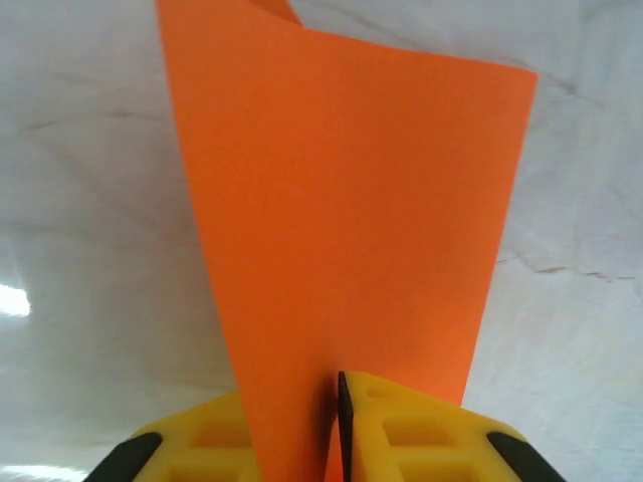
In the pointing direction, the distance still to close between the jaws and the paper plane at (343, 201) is 0.5 in.
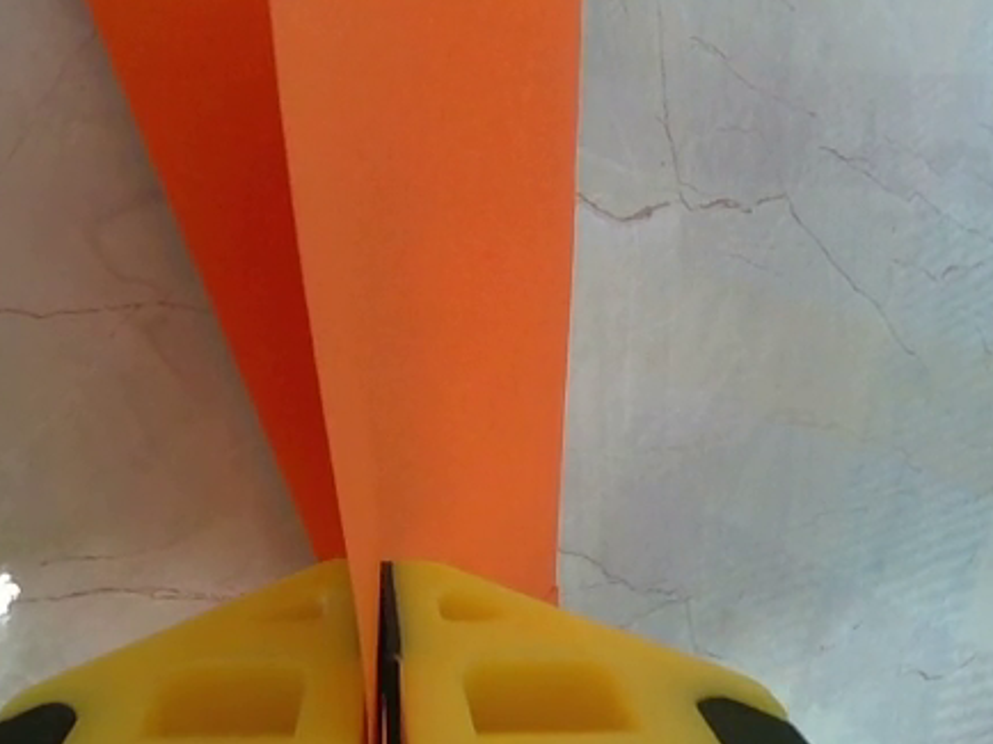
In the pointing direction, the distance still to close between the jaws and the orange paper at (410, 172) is 1.7 in.
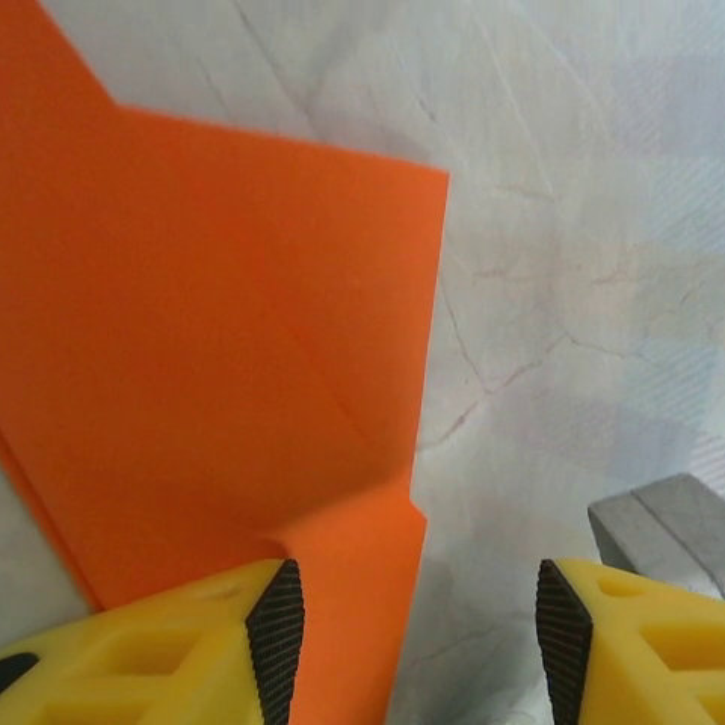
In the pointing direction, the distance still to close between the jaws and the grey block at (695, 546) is 0.4 in.
